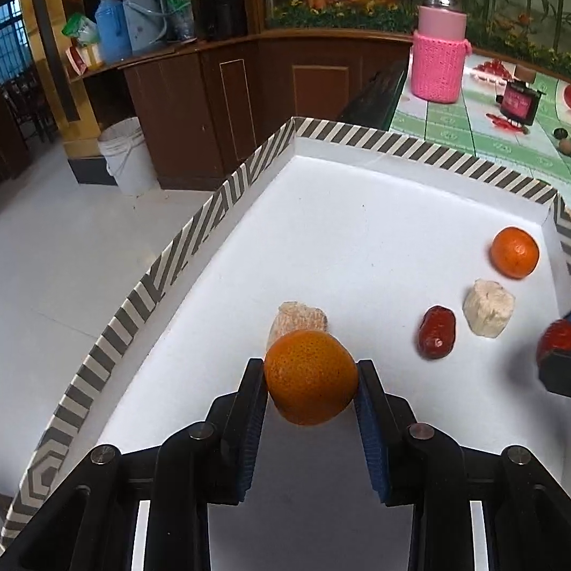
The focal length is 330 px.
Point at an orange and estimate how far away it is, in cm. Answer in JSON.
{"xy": [311, 377], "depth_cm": 10.0}
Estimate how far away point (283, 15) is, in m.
0.976
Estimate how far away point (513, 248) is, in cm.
17.1
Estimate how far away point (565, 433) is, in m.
0.121
